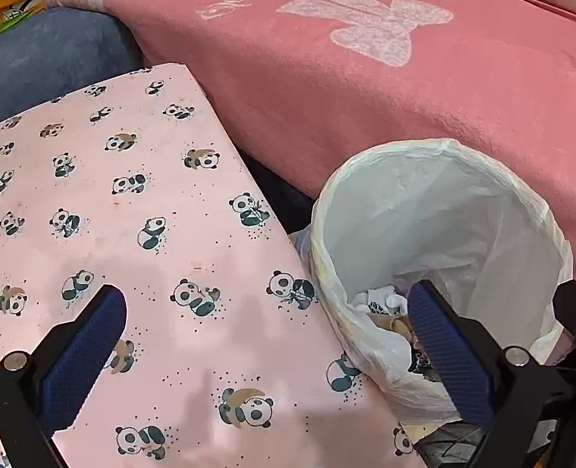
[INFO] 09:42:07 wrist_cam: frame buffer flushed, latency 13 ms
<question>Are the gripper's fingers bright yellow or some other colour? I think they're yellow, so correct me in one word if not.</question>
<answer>Blue</answer>
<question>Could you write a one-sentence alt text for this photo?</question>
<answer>A gripper's two dark blue fingers hover over a panda-print cloth and a bin with a whitish liner.</answer>
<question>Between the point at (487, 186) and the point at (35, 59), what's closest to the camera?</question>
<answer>the point at (487, 186)</answer>
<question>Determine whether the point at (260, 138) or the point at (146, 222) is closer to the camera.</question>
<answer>the point at (146, 222)</answer>
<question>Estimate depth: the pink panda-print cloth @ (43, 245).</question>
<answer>26.5 centimeters</answer>
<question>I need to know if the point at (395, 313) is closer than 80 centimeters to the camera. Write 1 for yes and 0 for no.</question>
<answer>1</answer>
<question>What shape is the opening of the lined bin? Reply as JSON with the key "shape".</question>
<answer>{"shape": "round"}</answer>
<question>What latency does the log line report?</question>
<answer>13 ms</answer>
